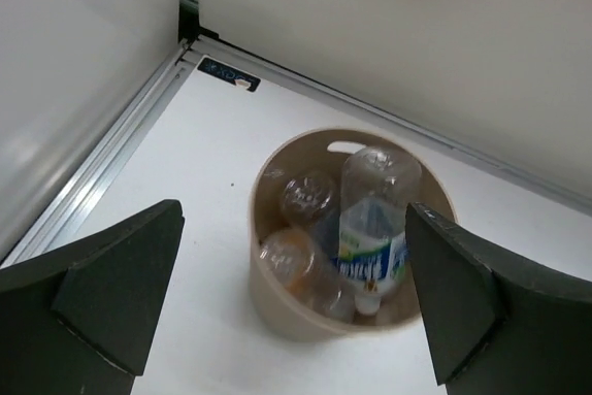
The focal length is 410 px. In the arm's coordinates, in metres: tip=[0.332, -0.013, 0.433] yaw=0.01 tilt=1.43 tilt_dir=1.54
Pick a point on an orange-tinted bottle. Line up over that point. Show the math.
Orange-tinted bottle: at (288, 259)
Where the gripper would land: (226, 347)
Offset right in the image ≈ 0.041 m
Offset up in the image ≈ 0.056 m
Image right, in the arm's axes = (cos(yaw), sin(yaw)) = (cos(0.01), sin(0.01)) = (1.000, 0.010)
Image up, in the arm's axes = (-sin(yaw), cos(yaw)) = (-0.010, 1.000)
Move = offset right × image right + offset up × image up = 0.041 × (1.000, 0.010) + 0.056 × (-0.010, 1.000) = (0.040, 0.056) m
Goal = tip + move = (0.332, -0.013) + (0.040, 0.056) = (0.372, 0.043) m
Length of the move = √(0.040² + 0.056²) = 0.069 m
Lined up before moving (within 0.02 m)? 0.069 ≥ 0.02, so no
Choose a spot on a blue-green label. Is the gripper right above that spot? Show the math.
Blue-green label: at (373, 223)
Where the gripper would land: (226, 347)
Offset right in the image ≈ 0.116 m
Offset up in the image ≈ 0.086 m
Image right, in the arm's axes = (cos(yaw), sin(yaw)) = (cos(0.01), sin(0.01)) = (1.000, 0.010)
Image up, in the arm's axes = (-sin(yaw), cos(yaw)) = (-0.010, 1.000)
Move = offset right × image right + offset up × image up = 0.116 × (1.000, 0.010) + 0.086 × (-0.010, 1.000) = (0.115, 0.087) m
Goal = tip + move = (0.332, -0.013) + (0.115, 0.087) = (0.447, 0.074) m
Length of the move = √(0.115² + 0.087²) = 0.144 m
Lined up (within 0.02 m)? 0.144 ≥ 0.02, so no
